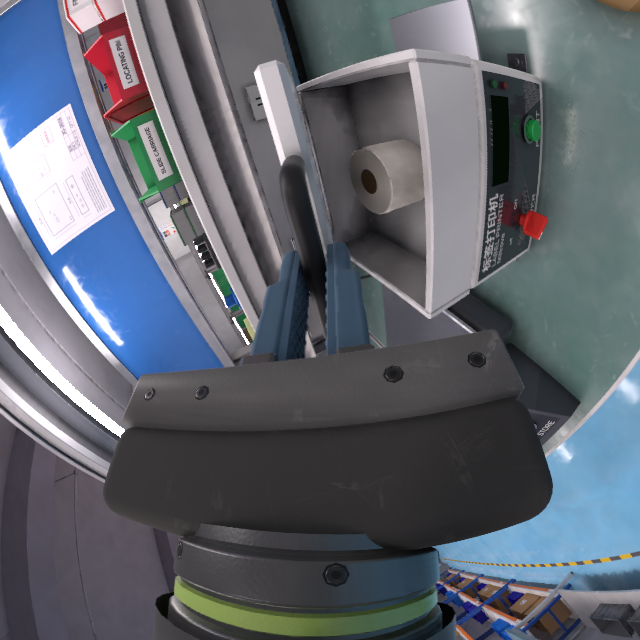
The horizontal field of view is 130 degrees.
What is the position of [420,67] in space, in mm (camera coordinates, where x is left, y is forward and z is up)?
(-59, 111, 149)

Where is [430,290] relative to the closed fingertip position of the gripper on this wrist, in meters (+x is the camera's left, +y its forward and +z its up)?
(-0.095, 0.075, -0.007)

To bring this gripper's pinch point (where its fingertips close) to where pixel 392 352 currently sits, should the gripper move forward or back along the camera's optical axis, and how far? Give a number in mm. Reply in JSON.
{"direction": "back", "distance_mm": 84}

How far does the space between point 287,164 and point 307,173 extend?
0.029m

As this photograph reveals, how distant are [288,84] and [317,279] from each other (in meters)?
0.103

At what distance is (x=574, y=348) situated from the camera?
27.2 cm

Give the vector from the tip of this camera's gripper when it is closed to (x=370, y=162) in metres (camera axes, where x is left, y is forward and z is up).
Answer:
(-0.046, 0.072, 0.109)

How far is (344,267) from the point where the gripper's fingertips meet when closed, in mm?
31

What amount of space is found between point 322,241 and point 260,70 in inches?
4.16

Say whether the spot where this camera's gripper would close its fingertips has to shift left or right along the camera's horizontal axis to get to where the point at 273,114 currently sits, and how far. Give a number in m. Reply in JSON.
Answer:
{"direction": "left", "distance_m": 0.022}

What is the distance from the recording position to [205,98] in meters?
0.328

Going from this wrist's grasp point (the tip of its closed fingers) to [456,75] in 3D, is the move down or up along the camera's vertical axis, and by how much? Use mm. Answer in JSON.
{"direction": "up", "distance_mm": 130}

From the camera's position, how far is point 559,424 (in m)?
0.293

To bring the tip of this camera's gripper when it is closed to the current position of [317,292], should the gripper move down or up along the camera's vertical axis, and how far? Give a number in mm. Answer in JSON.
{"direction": "down", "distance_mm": 18}

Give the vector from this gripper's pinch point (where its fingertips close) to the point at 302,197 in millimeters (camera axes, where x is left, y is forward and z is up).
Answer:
(6, -43, 19)

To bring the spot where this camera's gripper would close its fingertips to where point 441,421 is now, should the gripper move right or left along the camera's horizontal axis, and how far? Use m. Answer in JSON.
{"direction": "right", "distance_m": 0.025}

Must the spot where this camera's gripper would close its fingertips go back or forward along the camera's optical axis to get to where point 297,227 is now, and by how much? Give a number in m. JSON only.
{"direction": "back", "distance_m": 0.035}

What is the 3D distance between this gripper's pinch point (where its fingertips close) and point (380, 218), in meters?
0.233

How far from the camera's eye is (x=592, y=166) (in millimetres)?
156

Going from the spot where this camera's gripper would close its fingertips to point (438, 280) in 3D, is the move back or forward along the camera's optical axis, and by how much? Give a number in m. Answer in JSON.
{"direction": "forward", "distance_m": 0.071}
